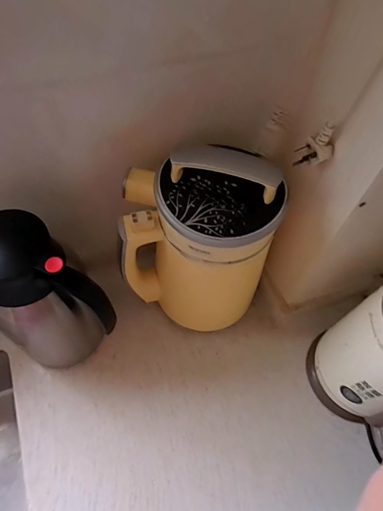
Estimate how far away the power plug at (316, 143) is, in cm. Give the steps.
Endpoints: (292, 164), (334, 131)
Physical span ≈ 5.8 cm
Apparent span = √((334 − 292)² + (164 − 131)²) = 53 px
Focal length ≈ 370 px
Depth = focal length × physical span ÷ apparent span = 370 × 5.8 ÷ 53 = 40.5 cm
